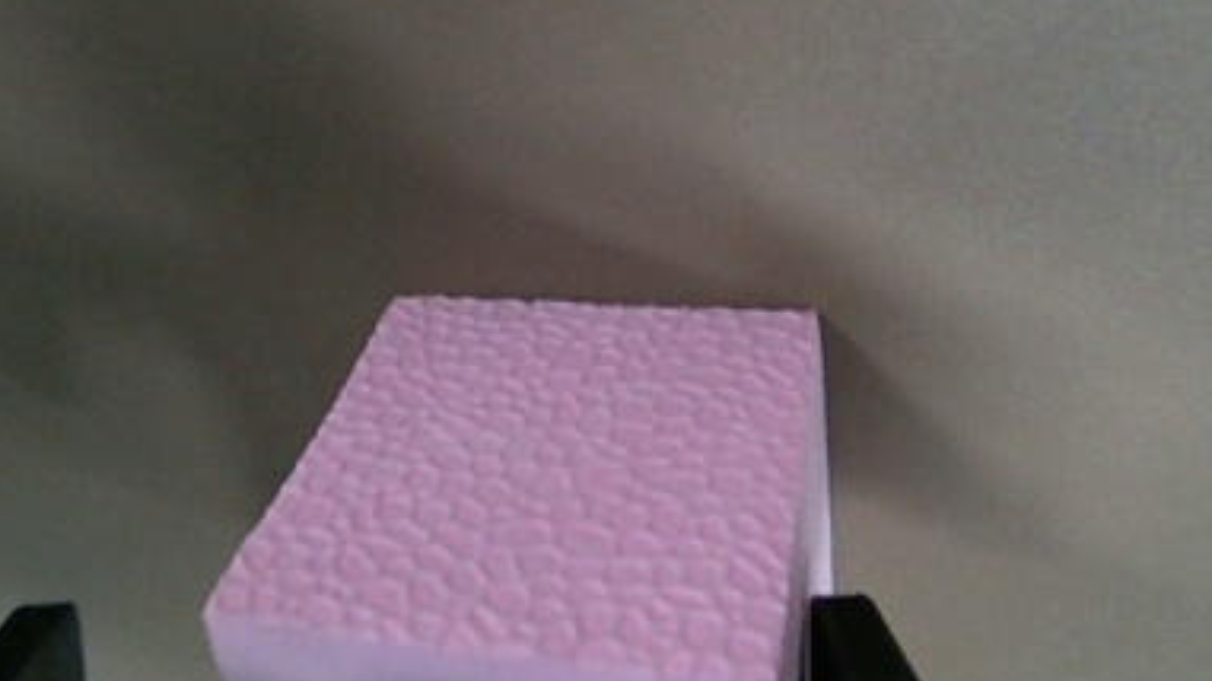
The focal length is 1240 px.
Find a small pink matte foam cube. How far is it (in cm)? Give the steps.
Position in the image: (507, 615)
Edges: (208, 612), (803, 612)
Apparent span = 803 - 208 = 595 px
Actual span ~ 6.0 cm
Distance = focal length * actual span / apparent span = 1240 * 6.0 / 595 = 12.5 cm
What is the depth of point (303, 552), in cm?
13.2
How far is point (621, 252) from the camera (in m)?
0.162
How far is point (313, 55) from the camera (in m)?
0.160
